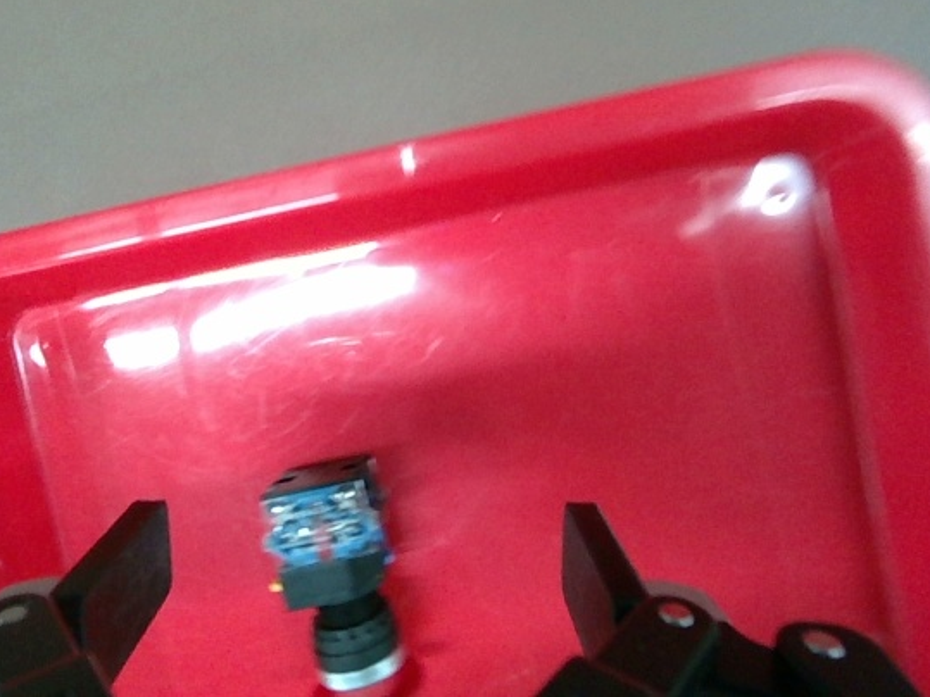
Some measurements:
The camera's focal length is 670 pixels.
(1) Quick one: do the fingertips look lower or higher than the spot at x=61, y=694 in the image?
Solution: higher
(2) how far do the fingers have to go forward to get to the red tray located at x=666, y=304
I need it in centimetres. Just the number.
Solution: 6.2
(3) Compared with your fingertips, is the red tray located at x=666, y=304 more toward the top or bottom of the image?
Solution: top
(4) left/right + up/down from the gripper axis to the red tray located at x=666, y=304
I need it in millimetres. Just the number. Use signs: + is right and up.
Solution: (96, 52)
